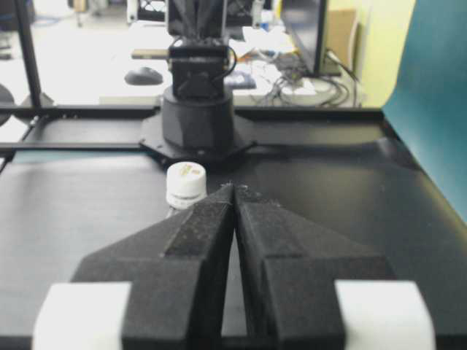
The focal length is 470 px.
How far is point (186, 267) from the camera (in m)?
0.085
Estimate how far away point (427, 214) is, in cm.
63.8
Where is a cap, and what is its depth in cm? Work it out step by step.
Position in the image: (186, 184)
Edge pixels: (166, 189), (206, 187)
Span in pixels = √((206 − 166)² + (189 − 187)²) = 40 px
Actual span ≈ 3.3 cm
Distance = focal length × actual span / span in pixels = 470 × 3.3 / 40 = 38.8 cm
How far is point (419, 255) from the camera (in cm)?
56.2
